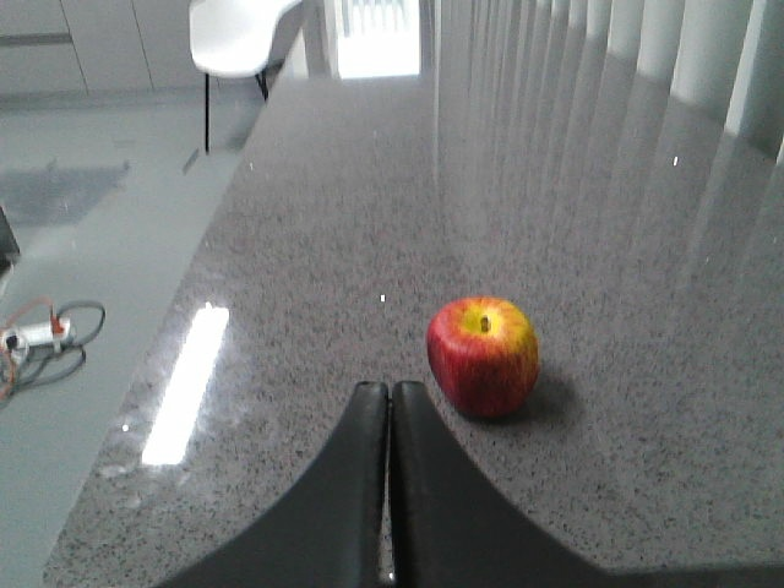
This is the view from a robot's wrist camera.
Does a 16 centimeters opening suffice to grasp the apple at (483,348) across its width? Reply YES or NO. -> YES
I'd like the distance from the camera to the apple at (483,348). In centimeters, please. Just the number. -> 36.0
